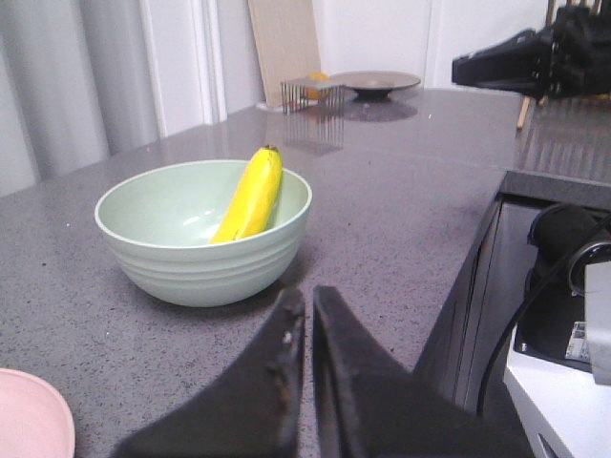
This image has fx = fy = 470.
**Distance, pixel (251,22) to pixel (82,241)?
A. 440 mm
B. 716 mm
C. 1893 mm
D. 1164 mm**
B

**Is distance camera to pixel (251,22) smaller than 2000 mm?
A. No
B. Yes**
B

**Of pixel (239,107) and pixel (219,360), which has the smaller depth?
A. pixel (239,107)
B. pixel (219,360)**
B

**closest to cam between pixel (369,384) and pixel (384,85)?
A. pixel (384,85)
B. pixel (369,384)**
B

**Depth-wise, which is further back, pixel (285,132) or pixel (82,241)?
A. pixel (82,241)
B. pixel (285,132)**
B

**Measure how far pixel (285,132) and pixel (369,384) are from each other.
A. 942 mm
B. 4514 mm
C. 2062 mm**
A

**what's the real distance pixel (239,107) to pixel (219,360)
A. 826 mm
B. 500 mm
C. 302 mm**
A

